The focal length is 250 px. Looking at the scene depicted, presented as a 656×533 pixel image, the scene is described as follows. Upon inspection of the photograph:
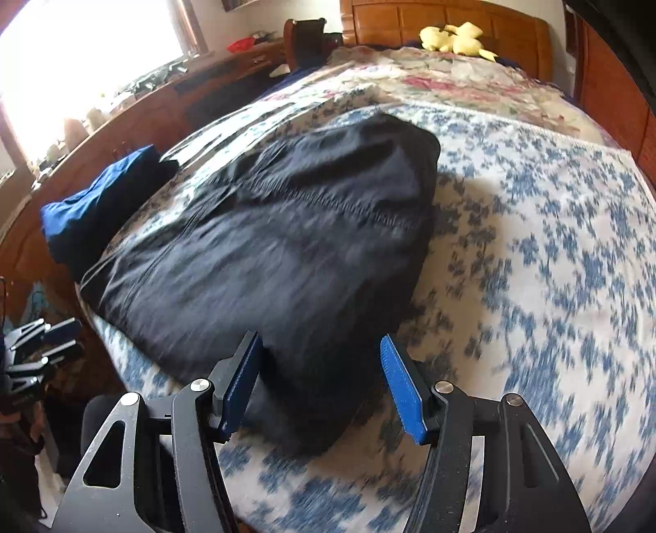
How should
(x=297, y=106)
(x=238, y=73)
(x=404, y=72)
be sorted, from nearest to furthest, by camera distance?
(x=297, y=106), (x=404, y=72), (x=238, y=73)

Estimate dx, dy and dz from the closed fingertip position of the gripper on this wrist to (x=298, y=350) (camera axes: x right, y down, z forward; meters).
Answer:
(-0.013, 0.006, 0.003)

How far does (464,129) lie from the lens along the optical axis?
398 millimetres

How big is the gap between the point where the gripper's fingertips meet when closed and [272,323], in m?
0.03

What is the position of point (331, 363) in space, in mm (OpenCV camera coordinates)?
(6, 50, 131)

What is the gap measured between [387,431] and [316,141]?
0.914ft

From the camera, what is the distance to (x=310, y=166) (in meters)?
0.22

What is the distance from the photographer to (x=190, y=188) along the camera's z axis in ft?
1.41

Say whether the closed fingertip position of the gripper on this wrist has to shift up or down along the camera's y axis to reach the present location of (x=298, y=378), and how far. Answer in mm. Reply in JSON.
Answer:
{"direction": "down", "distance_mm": 20}

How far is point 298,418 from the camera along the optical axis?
0.407ft

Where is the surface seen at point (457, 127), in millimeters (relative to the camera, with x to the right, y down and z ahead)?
(287, -303, 408)

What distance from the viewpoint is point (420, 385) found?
7.6cm

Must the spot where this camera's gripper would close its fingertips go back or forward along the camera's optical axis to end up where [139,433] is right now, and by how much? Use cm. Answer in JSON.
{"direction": "back", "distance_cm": 8.2}

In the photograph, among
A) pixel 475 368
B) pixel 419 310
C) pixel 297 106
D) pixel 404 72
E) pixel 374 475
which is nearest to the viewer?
pixel 374 475

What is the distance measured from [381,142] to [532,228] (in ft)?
0.70

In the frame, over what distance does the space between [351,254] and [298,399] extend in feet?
0.32

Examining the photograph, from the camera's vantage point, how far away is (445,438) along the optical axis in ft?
0.17

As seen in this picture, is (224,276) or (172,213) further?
(172,213)

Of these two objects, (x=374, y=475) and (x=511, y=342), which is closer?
(x=374, y=475)

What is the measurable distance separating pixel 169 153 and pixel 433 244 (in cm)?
80.1

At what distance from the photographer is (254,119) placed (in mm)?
591

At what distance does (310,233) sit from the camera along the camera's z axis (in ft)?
0.61

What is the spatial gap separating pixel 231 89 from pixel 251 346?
1.64m

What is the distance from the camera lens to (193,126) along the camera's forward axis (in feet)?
3.48

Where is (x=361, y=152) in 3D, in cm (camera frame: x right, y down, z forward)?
(3.9, -11.5, 22.2)

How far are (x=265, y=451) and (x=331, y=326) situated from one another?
11.2cm
